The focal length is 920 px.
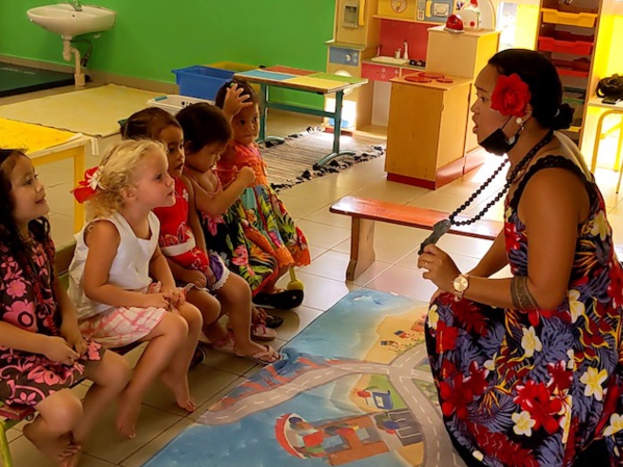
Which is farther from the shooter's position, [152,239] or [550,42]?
[550,42]

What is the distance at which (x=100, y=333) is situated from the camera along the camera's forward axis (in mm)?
2735

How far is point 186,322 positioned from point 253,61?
16.4 ft

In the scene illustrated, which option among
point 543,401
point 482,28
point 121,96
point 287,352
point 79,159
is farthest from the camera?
point 121,96

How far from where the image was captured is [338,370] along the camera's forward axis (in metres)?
3.24

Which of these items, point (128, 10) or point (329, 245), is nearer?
point (329, 245)

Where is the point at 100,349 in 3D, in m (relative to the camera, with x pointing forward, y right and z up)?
(2.58, -0.59, -0.33)

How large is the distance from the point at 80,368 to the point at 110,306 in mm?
324

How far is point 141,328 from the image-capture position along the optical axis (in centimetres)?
273

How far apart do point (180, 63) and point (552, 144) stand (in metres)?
5.78

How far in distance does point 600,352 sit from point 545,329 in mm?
152

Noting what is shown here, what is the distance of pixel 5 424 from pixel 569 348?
1.47m

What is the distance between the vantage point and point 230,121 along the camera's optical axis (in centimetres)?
349

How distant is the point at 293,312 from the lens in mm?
3764

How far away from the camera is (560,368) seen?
244cm

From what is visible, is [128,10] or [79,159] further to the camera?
[128,10]

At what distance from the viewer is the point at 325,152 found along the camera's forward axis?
6363 millimetres

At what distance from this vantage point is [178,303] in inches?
113

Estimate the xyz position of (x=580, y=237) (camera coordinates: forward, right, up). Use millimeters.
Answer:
(2407, 705, -11)

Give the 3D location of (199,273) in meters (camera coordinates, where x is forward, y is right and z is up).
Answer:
(3.13, -0.38, -0.13)

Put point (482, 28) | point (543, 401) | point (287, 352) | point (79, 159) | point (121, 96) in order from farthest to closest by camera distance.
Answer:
point (121, 96), point (482, 28), point (79, 159), point (287, 352), point (543, 401)

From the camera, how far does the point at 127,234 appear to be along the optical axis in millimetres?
2715

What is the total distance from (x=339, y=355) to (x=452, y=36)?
3.12m
